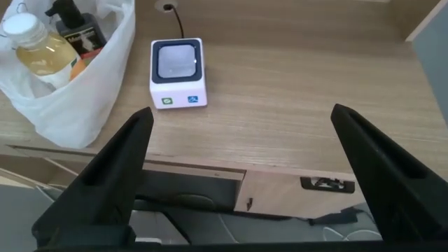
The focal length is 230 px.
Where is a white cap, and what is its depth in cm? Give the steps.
Location: (33, 33)
Edges: (13, 41), (37, 17)
Apparent span = sqrt((37 - 13)^2 + (41 - 17)^2) = 34 px
True span ≈ 4.1 cm
Distance = focal length * true span / apparent span = 230 * 4.1 / 34 = 27.7 cm
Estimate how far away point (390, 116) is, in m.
0.407
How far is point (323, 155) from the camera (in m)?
0.370
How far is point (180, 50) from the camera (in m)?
0.372
